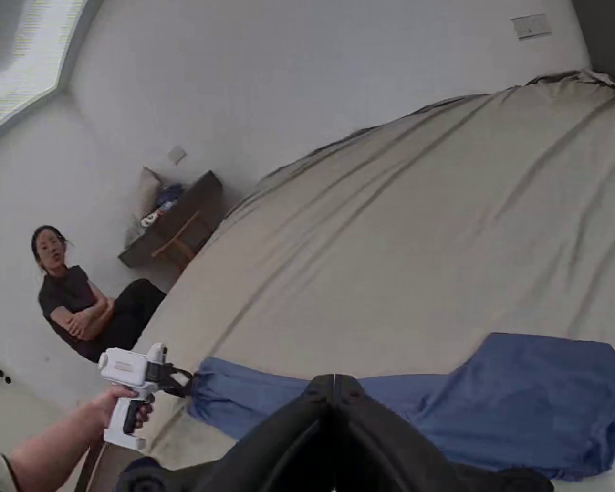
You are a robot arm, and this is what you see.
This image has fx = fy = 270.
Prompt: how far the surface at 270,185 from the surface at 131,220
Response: ~4.9 feet

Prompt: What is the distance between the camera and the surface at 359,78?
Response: ~3.6 feet

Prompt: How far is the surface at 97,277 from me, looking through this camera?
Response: ~5.9 feet

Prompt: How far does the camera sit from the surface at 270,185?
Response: ~4.6 feet

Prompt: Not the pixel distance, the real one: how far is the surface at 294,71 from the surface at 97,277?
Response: ~6.8 feet

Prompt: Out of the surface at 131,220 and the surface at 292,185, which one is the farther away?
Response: The surface at 131,220

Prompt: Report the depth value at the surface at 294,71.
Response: ~3.8 feet

